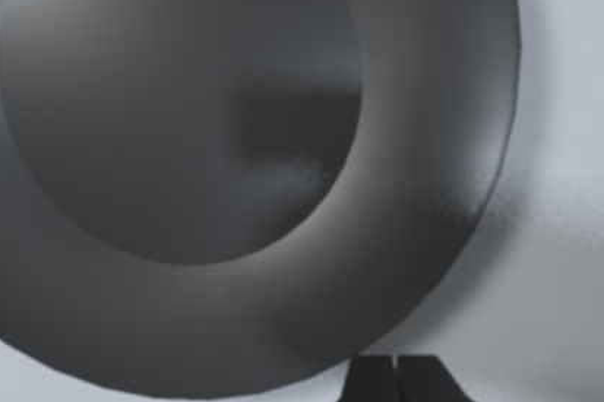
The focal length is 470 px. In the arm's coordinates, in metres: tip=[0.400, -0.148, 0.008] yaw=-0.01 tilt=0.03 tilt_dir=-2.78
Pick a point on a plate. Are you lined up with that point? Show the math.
Plate: at (209, 98)
Spot straight below the gripper: (380, 296)
Gap right in the image ≈ -0.058 m
Gap up in the image ≈ 0.066 m
Image right, in the arm's axes = (cos(yaw), sin(yaw)) = (cos(-0.01), sin(-0.01)) = (1.000, -0.010)
Image up, in the arm's axes = (-sin(yaw), cos(yaw)) = (0.010, 1.000)
Move = gap right · image right + gap up · image up = -0.058 · (1.000, -0.010) + 0.066 · (0.010, 1.000) = (-0.057, 0.067) m
Goal = tip + move = (0.400, -0.148) + (-0.057, 0.067) = (0.343, -0.081) m
Length of the move = √((-0.057)² + 0.067²) = 0.088 m
Lined up (within 0.02 m)? 0.088 ≥ 0.02, so no
